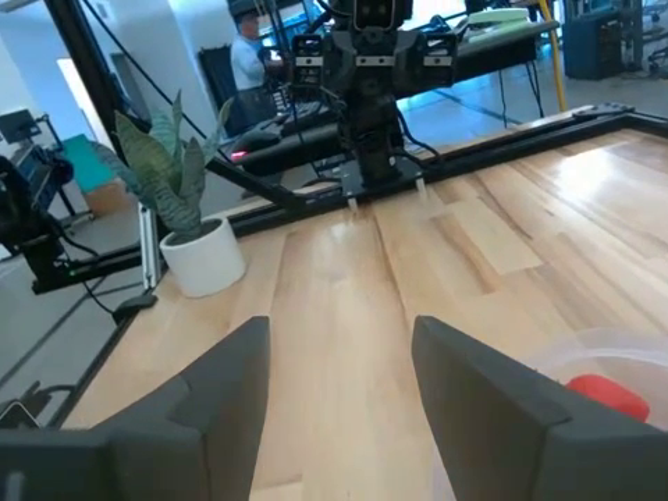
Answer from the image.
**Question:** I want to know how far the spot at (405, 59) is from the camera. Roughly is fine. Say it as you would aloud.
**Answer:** Nineteen inches.

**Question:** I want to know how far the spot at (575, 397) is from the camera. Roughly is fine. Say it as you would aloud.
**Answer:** Three inches.

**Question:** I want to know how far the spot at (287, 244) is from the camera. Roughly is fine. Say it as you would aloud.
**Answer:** Twenty-six inches.

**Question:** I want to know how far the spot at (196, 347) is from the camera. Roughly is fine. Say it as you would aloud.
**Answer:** Eighteen inches.

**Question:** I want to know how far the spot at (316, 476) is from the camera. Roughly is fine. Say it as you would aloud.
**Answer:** Eleven inches.

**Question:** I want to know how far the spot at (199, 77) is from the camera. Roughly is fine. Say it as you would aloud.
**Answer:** Two hundred six inches.

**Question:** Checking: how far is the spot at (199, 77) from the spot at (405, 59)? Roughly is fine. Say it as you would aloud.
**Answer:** Two hundred eleven inches.

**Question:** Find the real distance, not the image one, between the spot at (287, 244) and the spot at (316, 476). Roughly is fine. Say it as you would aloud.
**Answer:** Sixteen inches.

